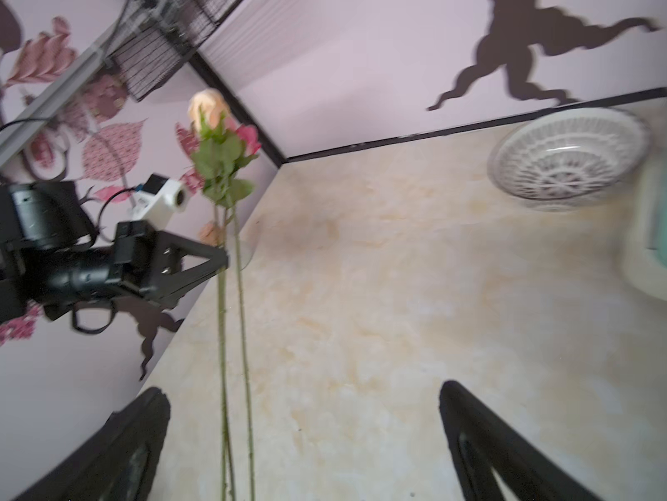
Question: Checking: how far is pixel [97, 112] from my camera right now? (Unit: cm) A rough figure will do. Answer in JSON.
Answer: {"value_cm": 51}

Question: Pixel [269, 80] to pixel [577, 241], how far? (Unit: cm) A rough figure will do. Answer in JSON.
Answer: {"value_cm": 61}

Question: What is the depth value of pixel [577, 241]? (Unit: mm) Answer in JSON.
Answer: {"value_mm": 308}

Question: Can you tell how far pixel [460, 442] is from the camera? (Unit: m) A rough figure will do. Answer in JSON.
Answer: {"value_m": 0.09}

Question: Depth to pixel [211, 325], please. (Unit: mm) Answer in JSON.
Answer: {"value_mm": 575}

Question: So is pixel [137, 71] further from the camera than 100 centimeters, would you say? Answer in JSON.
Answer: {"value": false}

